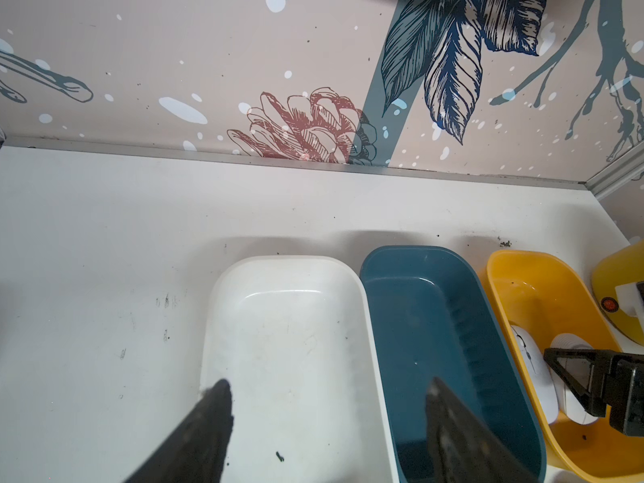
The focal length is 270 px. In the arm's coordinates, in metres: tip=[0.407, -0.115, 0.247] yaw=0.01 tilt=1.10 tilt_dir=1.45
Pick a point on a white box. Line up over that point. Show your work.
White box: at (285, 318)
Spot straight below the gripper: (275, 423)
Error right in the image: about 0.002 m
Error up in the image: about 0.101 m
Image right, in the arm's axes = (cos(yaw), sin(yaw)) = (cos(0.01), sin(0.01)) = (1.000, 0.010)
Image up, in the arm's axes = (-sin(yaw), cos(yaw)) = (-0.010, 1.000)
Move = error right * image right + error up * image up = 0.002 * (1.000, 0.010) + 0.101 * (-0.010, 1.000) = (0.001, 0.101) m
Goal = tip + move = (0.407, -0.115) + (0.001, 0.101) = (0.408, -0.014) m
Length of the move = sqrt(0.001^2 + 0.101^2) = 0.101 m
Lined up before the move (within 0.02 m)? 0.101 >= 0.02, so no
